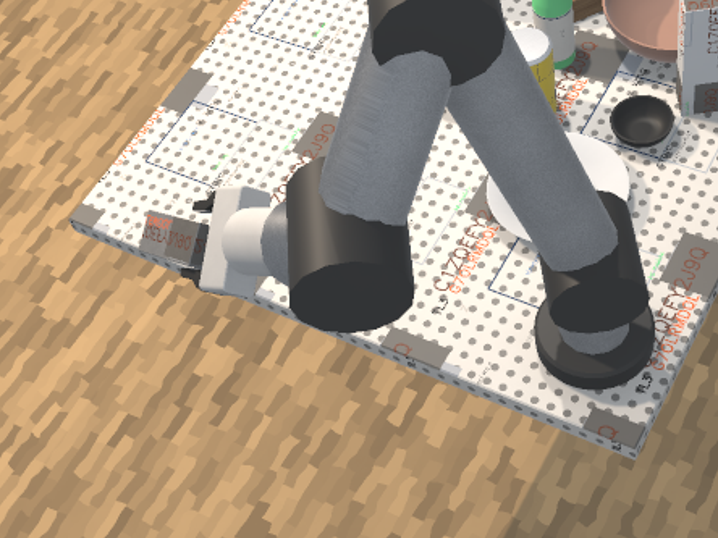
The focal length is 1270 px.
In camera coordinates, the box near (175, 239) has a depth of 4.1 ft.
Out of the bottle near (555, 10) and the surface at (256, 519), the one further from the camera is the surface at (256, 519).
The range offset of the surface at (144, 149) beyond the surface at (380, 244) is 2.4 ft.
